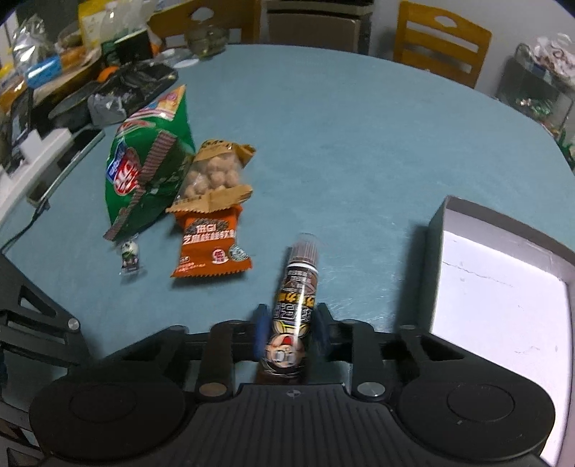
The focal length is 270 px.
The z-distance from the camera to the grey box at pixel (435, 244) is 6.6 in.
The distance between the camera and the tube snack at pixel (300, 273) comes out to 5.8 in.
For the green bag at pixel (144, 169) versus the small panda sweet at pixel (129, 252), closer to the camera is the green bag.
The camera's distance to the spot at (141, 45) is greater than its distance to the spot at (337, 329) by 11.0 in.
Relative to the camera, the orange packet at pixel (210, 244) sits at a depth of 6.8 in.
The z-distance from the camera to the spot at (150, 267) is 7.4 in.
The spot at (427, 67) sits 34.3 in from the camera.
